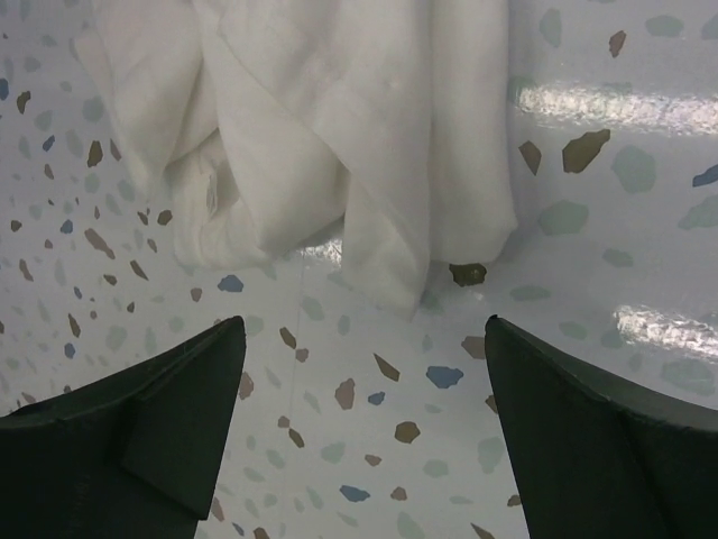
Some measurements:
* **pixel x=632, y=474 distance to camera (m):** 0.067
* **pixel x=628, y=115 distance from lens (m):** 0.164
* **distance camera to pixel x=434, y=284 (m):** 0.212
